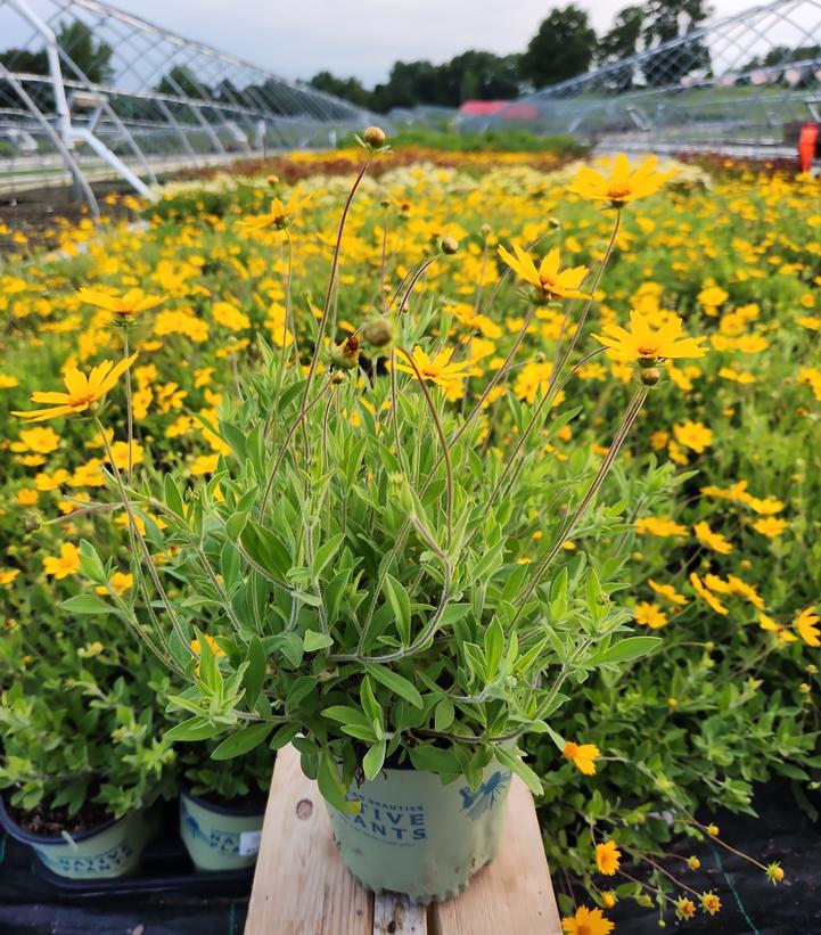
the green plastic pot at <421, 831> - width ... 15 cm
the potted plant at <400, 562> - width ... 45 cm
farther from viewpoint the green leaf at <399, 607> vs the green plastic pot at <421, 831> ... The green plastic pot
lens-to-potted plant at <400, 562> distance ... 71 cm
